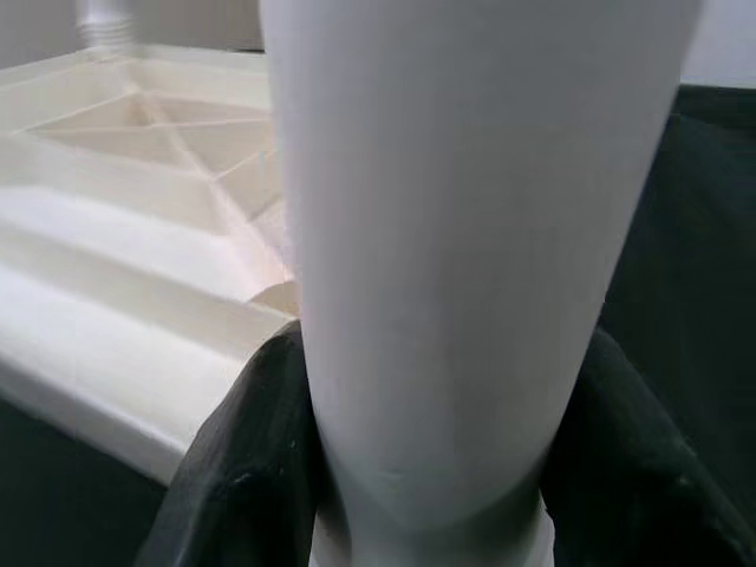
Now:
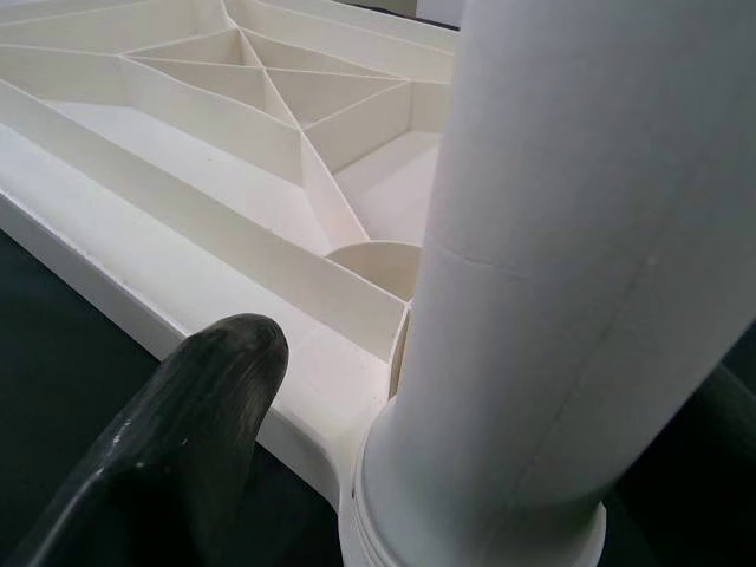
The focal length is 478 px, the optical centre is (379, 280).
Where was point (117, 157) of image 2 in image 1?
[27, 236]
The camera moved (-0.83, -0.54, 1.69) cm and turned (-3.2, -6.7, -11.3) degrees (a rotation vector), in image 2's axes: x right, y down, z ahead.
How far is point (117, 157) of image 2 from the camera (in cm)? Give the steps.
Same point in image 1: (27, 236)
Lens distortion: small
Corrected for the turn = (27, 236) rotated by (3.2, 6.7, 11.3) degrees = (120, 154)
Parallax in x = 120 - 117 = 3 px, too small to triangulate
Depth by eye ≈ 18.4 cm
